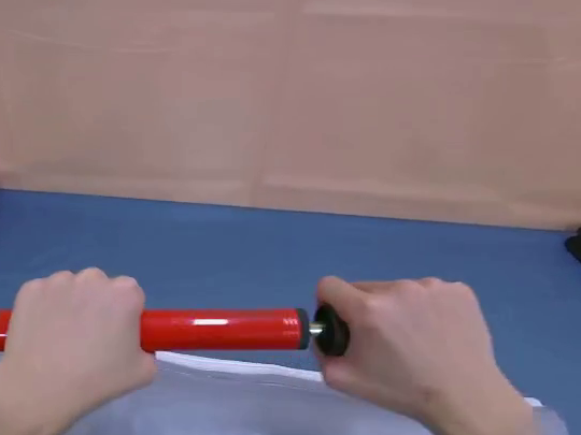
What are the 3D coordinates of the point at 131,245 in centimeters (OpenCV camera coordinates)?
(-19.2, 3.6, 60.9)

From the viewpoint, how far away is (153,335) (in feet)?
0.994

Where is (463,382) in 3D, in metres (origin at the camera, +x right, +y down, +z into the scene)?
(0.092, 0.102, 0.307)

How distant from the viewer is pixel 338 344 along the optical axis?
1.079 feet

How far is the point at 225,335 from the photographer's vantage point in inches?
12.39

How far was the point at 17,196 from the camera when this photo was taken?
65.0cm

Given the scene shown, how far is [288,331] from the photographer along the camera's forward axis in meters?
0.322

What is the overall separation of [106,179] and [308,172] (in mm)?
263

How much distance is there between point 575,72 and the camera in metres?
0.655

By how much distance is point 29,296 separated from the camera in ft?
0.841

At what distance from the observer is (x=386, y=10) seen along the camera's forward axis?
0.573 metres

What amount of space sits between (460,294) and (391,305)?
1.90 inches

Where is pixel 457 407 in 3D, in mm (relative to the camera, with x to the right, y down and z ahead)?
(89, 117, 303)

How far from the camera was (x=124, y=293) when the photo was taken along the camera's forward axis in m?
0.273
